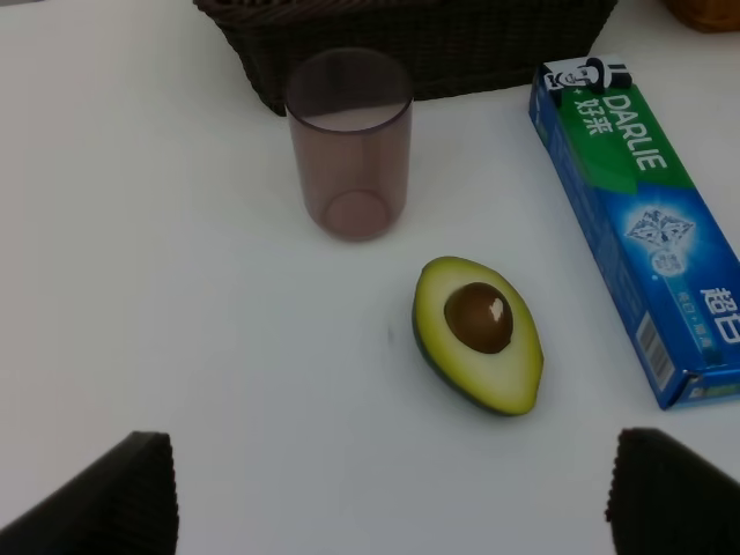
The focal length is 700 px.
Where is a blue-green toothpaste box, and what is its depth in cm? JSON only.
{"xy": [666, 260], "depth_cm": 36.7}
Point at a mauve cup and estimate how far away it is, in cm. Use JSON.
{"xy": [350, 95], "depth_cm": 38.9}
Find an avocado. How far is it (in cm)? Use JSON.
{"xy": [474, 324], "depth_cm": 34.7}
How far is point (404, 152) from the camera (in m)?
0.384
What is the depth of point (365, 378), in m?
0.376
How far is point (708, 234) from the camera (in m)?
0.378
